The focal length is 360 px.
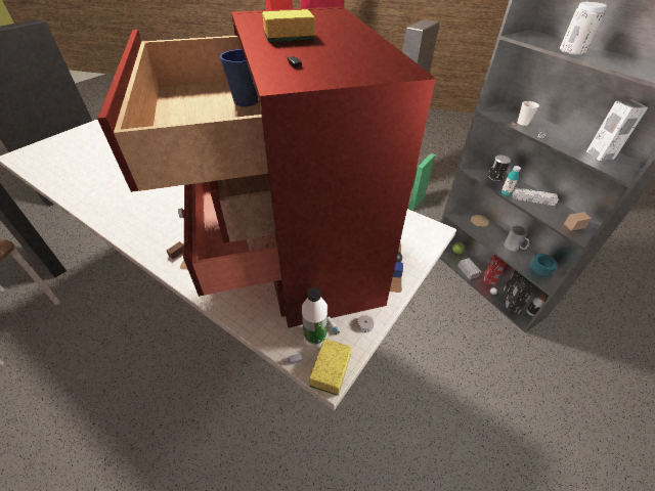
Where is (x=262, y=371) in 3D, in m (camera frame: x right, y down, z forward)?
(-0.318, 0.618, 1.752)

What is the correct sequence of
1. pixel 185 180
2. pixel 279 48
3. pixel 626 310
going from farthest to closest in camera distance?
pixel 626 310 → pixel 279 48 → pixel 185 180

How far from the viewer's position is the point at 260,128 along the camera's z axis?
0.56 m

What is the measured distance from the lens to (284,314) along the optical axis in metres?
0.92

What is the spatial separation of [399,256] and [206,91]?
675 millimetres

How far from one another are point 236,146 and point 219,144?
2.7cm

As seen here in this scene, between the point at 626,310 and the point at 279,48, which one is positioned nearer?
the point at 279,48

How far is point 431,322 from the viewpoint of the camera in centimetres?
196.3

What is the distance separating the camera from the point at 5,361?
69.86 inches

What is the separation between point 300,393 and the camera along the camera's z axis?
1.68m

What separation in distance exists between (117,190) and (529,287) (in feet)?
6.37

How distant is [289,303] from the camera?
0.85 metres

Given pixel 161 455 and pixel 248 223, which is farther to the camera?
pixel 161 455

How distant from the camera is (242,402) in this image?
5.402ft

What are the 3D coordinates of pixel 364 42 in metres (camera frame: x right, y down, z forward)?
(0.072, -0.391, 0.689)

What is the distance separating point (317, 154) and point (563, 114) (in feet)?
4.79

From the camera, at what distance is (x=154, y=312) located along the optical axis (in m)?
1.99
